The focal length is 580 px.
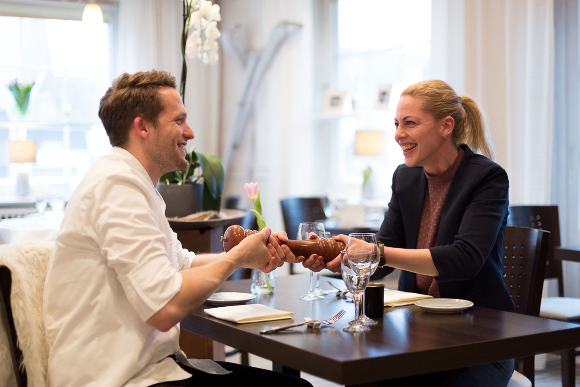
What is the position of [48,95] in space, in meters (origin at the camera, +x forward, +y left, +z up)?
(5.81, 2.42, 0.99)

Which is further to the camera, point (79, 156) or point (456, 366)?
point (79, 156)

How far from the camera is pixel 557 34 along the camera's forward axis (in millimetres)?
3623

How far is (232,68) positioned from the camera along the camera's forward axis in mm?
6312

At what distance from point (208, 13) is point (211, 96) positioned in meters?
3.68

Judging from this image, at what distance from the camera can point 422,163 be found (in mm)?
1929

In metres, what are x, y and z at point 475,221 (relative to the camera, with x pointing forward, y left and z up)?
(1.71, -0.55, -0.08)

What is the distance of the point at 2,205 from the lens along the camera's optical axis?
519cm

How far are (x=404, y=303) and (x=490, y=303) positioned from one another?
13.0 inches

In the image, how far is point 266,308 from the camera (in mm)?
1496

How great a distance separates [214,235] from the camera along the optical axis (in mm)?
2617

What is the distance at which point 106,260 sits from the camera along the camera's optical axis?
1.28 metres

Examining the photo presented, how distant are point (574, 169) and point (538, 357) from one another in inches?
46.4

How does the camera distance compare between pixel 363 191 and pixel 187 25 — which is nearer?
pixel 187 25

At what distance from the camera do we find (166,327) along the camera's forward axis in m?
1.22

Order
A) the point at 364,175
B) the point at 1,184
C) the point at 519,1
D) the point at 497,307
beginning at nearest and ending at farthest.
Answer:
the point at 497,307
the point at 519,1
the point at 364,175
the point at 1,184

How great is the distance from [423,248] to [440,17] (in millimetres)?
2543

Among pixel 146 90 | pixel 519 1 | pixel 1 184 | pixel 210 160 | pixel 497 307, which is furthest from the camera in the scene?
pixel 1 184

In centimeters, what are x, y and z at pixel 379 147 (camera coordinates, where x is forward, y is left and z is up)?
(461, -71, 36)

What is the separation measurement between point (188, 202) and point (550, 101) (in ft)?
7.34

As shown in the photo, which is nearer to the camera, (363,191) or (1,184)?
(363,191)

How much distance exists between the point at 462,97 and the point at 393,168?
2.88 meters

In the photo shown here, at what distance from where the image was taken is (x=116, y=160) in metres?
1.40
